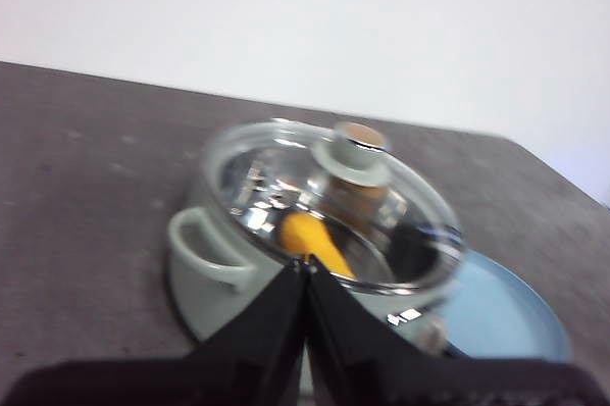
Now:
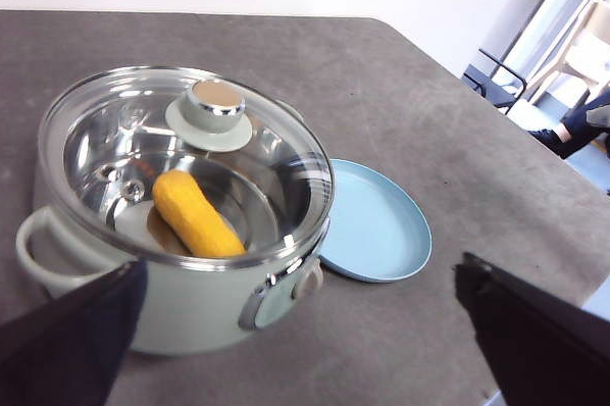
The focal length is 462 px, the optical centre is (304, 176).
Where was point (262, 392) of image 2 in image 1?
out of view
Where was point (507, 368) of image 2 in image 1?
on the gripper
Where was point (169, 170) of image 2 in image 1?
[300, 215]
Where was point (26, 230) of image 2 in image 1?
[179, 221]
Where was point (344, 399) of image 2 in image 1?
out of view
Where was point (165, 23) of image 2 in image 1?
[306, 115]
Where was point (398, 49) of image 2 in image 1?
[529, 166]
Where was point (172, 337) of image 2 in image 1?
hidden
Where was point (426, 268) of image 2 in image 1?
hidden
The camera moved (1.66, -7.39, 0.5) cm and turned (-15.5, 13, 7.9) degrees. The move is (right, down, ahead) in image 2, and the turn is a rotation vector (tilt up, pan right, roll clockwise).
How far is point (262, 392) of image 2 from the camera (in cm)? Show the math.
In image 1: out of view, so can't triangulate
Depth by eye ≈ 39.9 cm
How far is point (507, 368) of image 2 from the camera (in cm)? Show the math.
In image 1: it moves with the camera, so can't triangulate
Depth by eye ≈ 10.9 cm
